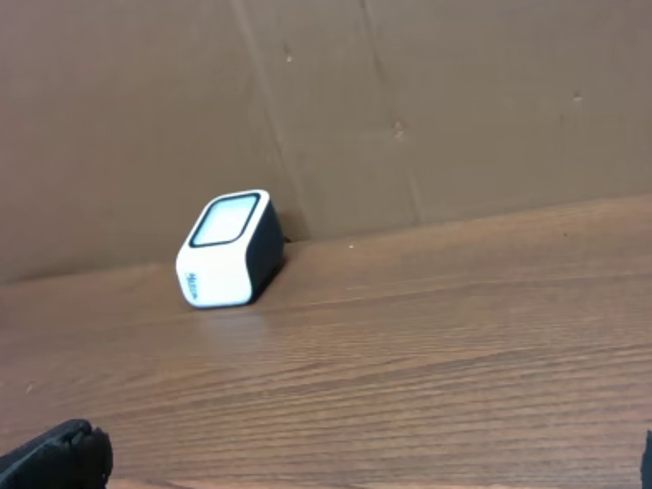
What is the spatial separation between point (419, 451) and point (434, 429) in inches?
0.75

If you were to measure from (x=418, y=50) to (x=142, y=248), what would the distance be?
0.499 meters

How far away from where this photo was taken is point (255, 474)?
0.362 metres

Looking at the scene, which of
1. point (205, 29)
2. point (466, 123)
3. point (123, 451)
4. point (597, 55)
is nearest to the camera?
point (123, 451)

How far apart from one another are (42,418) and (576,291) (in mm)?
486

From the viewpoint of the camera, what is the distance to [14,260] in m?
0.939

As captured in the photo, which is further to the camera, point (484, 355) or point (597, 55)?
point (597, 55)

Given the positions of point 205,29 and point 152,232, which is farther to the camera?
point 152,232

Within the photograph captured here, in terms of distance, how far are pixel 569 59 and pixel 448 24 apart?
12.7 centimetres

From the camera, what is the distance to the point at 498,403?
34.5 cm

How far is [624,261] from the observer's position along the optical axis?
0.444 m

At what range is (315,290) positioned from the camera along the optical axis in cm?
57.9

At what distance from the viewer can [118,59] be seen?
692 mm

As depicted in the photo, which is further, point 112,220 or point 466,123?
point 112,220

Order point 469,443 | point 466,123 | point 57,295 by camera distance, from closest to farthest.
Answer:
point 469,443
point 466,123
point 57,295

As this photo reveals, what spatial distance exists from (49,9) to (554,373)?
2.301 feet

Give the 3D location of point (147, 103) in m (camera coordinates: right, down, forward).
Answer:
(-0.221, -0.176, 0.708)

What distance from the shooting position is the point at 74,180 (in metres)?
0.811

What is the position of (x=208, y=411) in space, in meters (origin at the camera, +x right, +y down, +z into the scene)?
(-0.092, 0.134, 0.443)

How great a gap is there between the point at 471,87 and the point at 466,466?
0.397 m

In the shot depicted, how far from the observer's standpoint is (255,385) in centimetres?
45.6

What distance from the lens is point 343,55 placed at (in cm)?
59.3

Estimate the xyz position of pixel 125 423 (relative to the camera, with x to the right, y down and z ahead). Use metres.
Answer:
(-0.164, 0.148, 0.464)
